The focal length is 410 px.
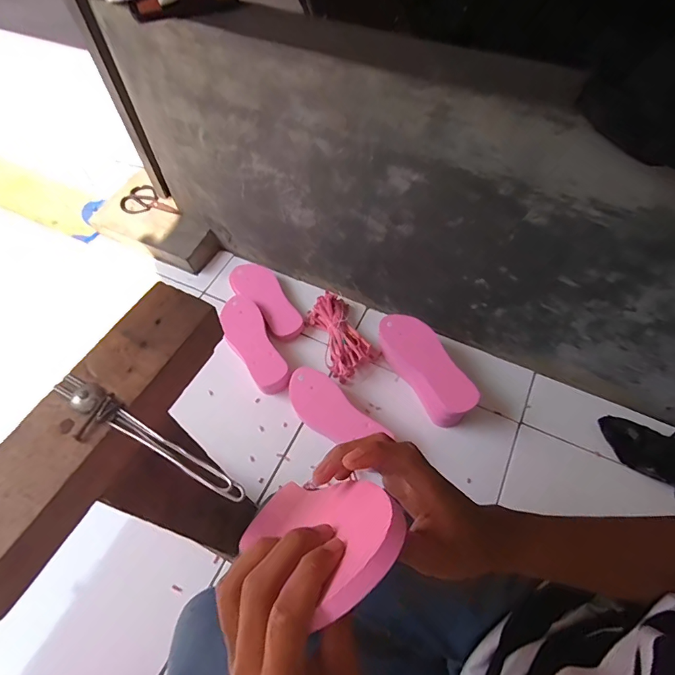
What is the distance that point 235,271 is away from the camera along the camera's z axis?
1011mm

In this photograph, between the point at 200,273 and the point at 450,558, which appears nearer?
the point at 450,558

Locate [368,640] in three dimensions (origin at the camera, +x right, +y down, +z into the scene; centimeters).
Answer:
(3.3, 32.1, 43.2)

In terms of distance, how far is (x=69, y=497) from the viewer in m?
0.24

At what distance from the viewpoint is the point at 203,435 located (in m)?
0.82

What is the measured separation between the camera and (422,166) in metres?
0.64

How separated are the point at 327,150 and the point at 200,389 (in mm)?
538

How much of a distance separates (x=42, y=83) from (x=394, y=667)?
218.2cm

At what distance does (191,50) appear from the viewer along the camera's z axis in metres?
0.67

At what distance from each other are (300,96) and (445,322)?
509 mm

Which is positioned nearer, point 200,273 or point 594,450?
point 594,450

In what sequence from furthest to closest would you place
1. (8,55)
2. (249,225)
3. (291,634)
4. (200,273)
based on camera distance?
(8,55)
(200,273)
(249,225)
(291,634)

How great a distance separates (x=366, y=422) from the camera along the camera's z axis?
763 mm

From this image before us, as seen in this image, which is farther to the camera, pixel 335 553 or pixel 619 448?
pixel 619 448

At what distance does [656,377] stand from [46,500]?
2.872 feet

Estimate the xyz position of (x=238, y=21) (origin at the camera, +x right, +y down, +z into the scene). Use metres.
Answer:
(-0.152, -0.487, 0.628)

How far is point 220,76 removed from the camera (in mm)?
682

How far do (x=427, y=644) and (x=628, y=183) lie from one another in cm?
59.2

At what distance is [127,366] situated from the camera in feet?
0.89

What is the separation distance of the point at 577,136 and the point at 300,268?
64.9 cm

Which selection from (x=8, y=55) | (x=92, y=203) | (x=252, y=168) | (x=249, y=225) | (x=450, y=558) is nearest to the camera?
(x=450, y=558)

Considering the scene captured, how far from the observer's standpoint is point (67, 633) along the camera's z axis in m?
0.70

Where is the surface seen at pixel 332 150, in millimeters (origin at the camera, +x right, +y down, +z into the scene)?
(-9, -315, 689)
